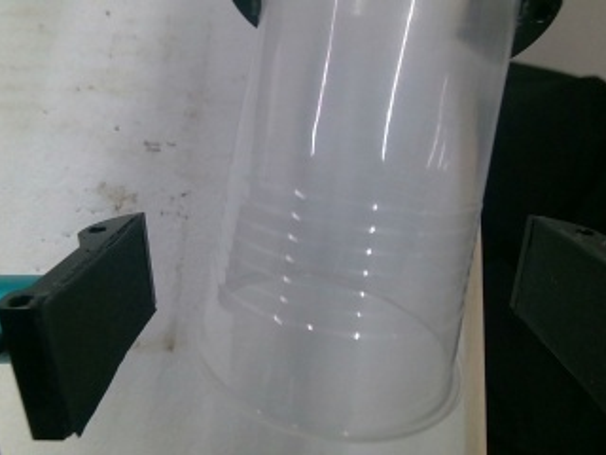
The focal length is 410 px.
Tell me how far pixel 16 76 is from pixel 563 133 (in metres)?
0.388

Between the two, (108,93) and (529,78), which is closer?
(108,93)

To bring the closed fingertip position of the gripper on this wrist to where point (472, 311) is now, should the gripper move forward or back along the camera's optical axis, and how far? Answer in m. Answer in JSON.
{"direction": "forward", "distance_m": 0.099}

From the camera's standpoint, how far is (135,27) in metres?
0.223

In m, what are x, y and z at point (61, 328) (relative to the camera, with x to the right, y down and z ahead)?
(-0.040, 0.017, 0.067)

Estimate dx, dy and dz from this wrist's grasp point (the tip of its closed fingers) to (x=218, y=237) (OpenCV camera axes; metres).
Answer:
(-0.049, -0.002, 0.086)

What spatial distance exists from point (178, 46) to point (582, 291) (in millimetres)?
218

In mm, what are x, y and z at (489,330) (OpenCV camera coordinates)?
(147, 82, 326)

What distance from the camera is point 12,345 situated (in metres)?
0.063

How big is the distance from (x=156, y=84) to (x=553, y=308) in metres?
0.206

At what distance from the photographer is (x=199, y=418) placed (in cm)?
18.4

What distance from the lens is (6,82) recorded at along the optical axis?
21.0cm

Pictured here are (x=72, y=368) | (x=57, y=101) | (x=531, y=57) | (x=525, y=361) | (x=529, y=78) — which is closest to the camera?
(x=72, y=368)

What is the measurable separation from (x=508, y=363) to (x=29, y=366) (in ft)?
1.104

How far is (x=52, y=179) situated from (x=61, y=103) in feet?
0.136

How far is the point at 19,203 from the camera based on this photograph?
197 mm

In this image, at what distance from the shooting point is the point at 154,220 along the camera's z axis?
0.660ft

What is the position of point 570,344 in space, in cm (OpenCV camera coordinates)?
(5.5, 2.4, 8.4)

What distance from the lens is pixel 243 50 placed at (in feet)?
0.742

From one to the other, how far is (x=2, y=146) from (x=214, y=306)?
0.135 meters

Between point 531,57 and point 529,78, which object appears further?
point 531,57

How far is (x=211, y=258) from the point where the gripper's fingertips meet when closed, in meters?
0.101

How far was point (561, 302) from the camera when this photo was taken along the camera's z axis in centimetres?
8.8

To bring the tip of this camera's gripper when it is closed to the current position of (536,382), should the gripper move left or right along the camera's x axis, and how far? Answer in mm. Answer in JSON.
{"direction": "right", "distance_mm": 173}

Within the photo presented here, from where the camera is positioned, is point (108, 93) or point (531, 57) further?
point (531, 57)

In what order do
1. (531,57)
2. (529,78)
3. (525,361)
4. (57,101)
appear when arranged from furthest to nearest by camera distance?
1. (531,57)
2. (529,78)
3. (525,361)
4. (57,101)

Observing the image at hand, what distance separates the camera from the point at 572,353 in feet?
0.275
